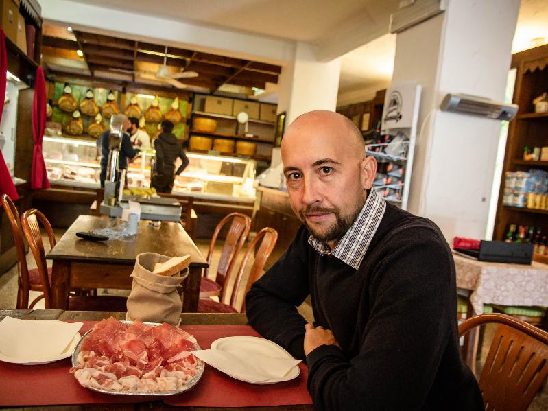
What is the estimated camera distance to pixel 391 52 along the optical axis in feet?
19.8

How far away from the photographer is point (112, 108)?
30.2 ft

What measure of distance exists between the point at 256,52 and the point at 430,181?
367 cm

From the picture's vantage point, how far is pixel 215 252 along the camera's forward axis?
256 inches

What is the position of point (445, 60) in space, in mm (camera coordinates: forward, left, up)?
(3520, -1366, 1159)

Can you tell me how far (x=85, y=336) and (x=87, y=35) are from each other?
6.65m

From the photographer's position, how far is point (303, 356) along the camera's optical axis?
3.72 ft

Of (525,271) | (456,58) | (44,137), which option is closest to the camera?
(525,271)

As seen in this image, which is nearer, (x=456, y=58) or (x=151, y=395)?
(x=151, y=395)

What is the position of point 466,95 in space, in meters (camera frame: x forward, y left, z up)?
(3.42, -1.48, 0.85)

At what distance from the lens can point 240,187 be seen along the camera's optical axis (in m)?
7.44

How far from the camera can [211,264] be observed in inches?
218

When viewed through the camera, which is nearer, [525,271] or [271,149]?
[525,271]

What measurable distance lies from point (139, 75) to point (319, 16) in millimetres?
5155

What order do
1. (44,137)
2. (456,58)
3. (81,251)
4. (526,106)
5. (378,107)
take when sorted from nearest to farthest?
(81,251)
(456,58)
(526,106)
(44,137)
(378,107)

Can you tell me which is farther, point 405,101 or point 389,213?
point 405,101

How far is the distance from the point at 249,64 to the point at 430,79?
13.3 feet

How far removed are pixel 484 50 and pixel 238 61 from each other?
14.4ft

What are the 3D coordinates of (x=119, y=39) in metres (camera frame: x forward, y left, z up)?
(6.66, 2.37, 2.55)

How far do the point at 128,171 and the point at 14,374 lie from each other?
6.21 metres

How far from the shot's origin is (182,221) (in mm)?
5350

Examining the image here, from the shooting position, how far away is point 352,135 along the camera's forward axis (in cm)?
120

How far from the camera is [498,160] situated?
5161mm
